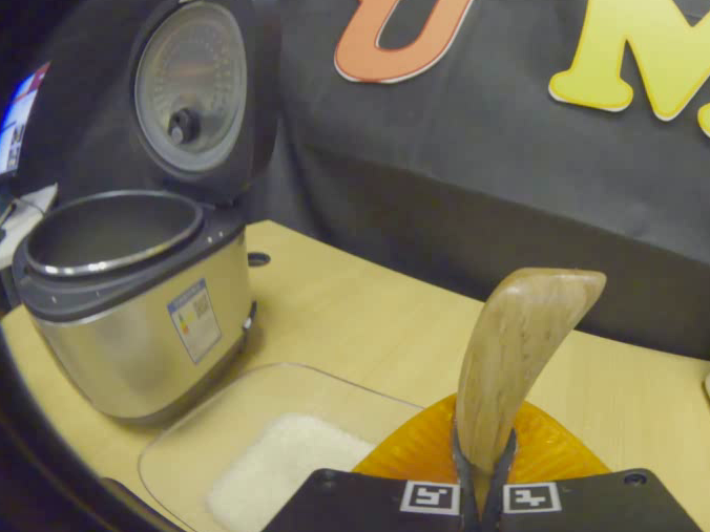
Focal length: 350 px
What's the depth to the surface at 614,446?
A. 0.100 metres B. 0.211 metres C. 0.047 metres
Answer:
B
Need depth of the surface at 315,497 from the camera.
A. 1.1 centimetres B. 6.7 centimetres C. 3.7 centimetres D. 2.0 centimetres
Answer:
B
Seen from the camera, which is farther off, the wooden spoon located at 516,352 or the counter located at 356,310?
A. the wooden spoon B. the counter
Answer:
B
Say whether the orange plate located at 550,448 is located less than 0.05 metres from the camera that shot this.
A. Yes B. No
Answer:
B
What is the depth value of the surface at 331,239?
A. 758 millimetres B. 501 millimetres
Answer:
A
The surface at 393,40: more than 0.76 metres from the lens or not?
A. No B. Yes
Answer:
A
